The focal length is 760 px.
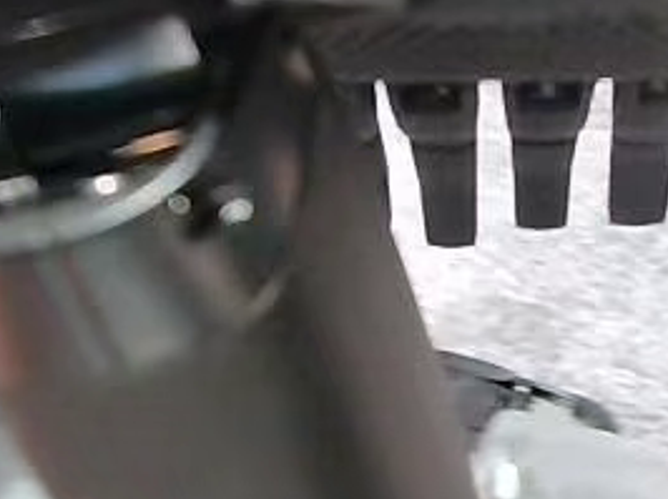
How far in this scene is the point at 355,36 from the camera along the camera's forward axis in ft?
0.223

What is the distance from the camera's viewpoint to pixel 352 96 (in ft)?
0.253

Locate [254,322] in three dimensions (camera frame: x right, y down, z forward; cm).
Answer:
(-0.6, 0.5, 5.9)

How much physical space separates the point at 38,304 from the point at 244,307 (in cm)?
1.4

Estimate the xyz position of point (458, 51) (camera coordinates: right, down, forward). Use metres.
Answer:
(0.012, -0.019, 0.072)

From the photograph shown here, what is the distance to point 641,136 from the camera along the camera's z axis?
0.115 metres

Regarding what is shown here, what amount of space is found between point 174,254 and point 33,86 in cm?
1.6

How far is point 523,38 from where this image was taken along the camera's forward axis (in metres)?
0.068

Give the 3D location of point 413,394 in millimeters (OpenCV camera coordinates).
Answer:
(8, 14, 74)

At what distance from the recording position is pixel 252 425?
63 millimetres

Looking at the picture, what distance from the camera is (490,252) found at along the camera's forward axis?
593 millimetres

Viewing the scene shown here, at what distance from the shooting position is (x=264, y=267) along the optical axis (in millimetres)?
59

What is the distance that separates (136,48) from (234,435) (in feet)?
0.099

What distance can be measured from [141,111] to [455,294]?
546 mm

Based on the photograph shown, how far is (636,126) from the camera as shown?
0.366ft

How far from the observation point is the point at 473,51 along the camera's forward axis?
0.072 m
